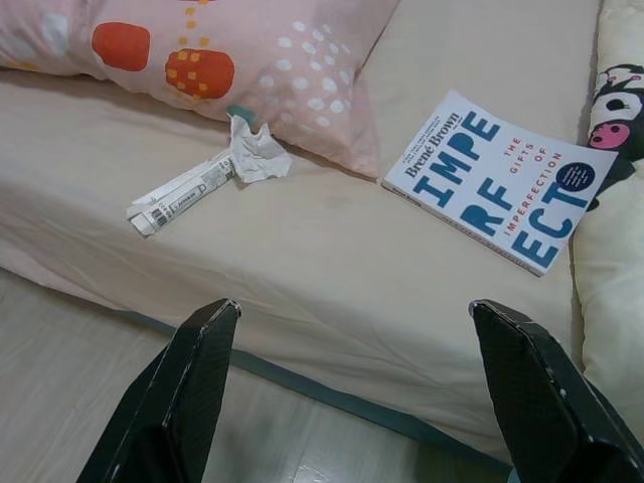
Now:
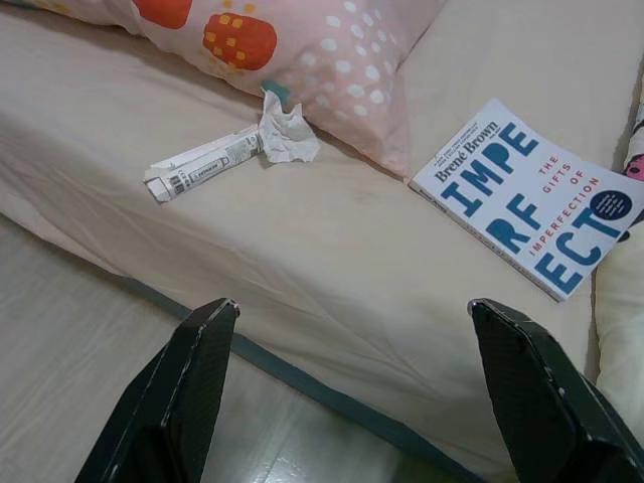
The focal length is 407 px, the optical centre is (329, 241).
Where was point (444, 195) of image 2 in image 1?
[416, 190]
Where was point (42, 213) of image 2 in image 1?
[38, 262]
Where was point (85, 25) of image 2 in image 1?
[54, 78]
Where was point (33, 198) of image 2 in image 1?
[27, 248]
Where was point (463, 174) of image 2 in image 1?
[432, 167]
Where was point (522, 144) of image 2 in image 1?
[485, 130]
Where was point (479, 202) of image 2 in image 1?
[450, 192]
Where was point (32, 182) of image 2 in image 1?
[24, 233]
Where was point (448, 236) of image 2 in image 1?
[425, 229]
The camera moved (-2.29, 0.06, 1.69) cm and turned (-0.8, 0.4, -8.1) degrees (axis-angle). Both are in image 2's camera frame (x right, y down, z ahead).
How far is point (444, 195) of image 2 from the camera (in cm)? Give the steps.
Same point in image 1: (416, 190)
Lens distortion: small
Corrected for the turn = (416, 190) rotated by (0.8, -0.4, 8.1) degrees = (420, 197)
Parallax in x = 420 − 444 = -24 px
Pixels from centre = 420 − 329 = 91 px
Depth = (focal length × move right − pixels from centre × move ahead) ÷ parallax = (407 × (-2.29) − 91 × 1.69) ÷ (-24) = (-932.03 − 153.79) ÷ (-24) = -1085.82 ÷ (-24) = 45.2 cm
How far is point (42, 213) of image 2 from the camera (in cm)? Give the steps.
Same point in image 1: (38, 262)
Lens distortion: small
Corrected for the turn = (38, 262) rotated by (0.8, -0.4, 8.1) degrees = (34, 215)
Parallax in x = 34 − 42 = -8 px, too small to triangulate
Depth by eye ≈ 53.8 cm
